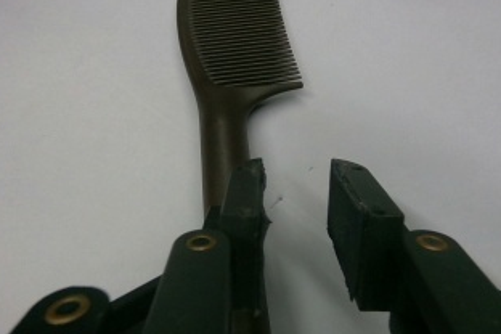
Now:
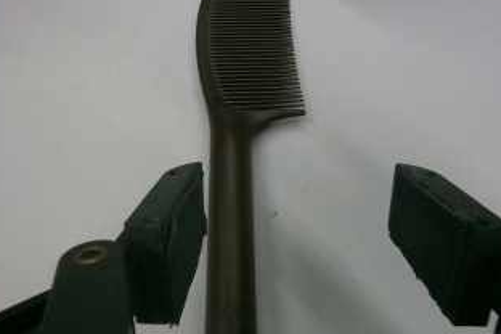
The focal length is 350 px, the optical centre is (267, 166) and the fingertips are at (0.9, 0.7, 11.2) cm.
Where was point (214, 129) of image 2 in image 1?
[203, 111]
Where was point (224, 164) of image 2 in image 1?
[216, 146]
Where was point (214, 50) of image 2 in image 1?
[197, 31]
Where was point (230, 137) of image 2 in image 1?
[220, 116]
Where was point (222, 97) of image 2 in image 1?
[209, 77]
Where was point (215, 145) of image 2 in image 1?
[206, 128]
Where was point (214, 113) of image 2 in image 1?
[201, 94]
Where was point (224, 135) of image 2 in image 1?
[213, 115]
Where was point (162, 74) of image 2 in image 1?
[144, 63]
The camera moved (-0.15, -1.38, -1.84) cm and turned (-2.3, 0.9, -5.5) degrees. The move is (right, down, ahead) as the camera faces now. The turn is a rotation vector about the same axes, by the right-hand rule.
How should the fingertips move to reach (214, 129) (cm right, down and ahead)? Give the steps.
Same point in image 1: (203, 111)
Lens distortion: small
Without the rotation = (203, 111) rotated by (2.3, -0.9, 5.5) degrees = (203, 90)
Shift in y = 90 - 129 = -39 px
Pixels from centre = 90 - 166 = -76 px
Depth = (focal length * move down - pixels from centre * move ahead) / shift = (350 * (-1.38) - (-76) * (-1.84)) / (-39) = (-483 - 139.84) / (-39) = -622.84 / (-39) = 16.0 cm
Right of the camera = (x - centre x) * depth / focal length = (214 - 267) * 16.0 / 350 = -2.4 cm
Down from the camera = (y - centre y) * depth / focal length = (129 - 166) * 16.0 / 350 = -1.7 cm
Offset = (right, down, depth) - fingertips = (-2.4, -1.7, 16.0) - (0.9, 0.7, 11.2) = (-3.3, -2.4, 4.8) cm
Between the fingers? no
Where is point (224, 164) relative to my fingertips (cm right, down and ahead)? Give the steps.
Same point in image 1: (216, 146)
Lens distortion: small
Without the rotation = (216, 146) rotated by (2.3, -0.9, 5.5) degrees = (213, 127)
Shift in y = 127 - 164 = -37 px
Pixels from centre = 127 - 166 = -39 px
Depth = (focal length * move down - pixels from centre * move ahead) / shift = (350 * (-1.38) - (-39) * (-1.84)) / (-37) = (-483 - 71.76) / (-37) = -554.76 / (-37) = 15.0 cm
Right of the camera = (x - centre x) * depth / focal length = (224 - 267) * 15.0 / 350 = -1.8 cm
Down from the camera = (y - centre y) * depth / focal length = (164 - 166) * 15.0 / 350 = -0.1 cm
Offset = (right, down, depth) - fingertips = (-1.8, -0.1, 15.0) - (0.9, 0.7, 11.2) = (-2.7, -0.8, 3.8) cm
Between the fingers? no
